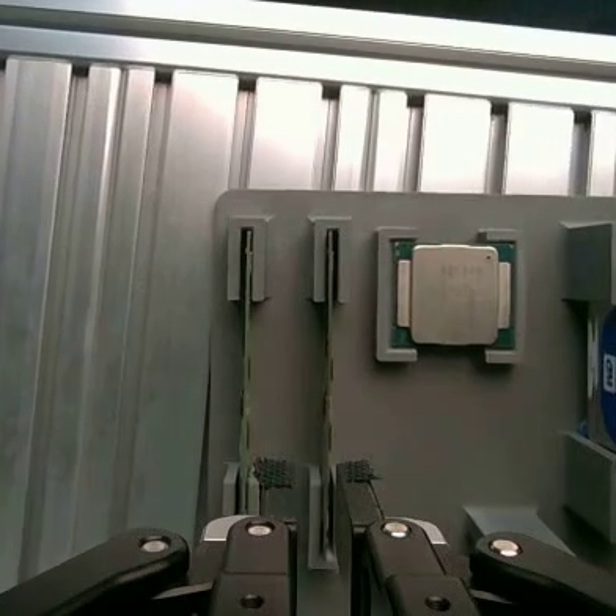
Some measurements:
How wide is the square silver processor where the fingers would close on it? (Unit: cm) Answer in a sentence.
The span of the square silver processor from edge to edge is 3.8 cm.
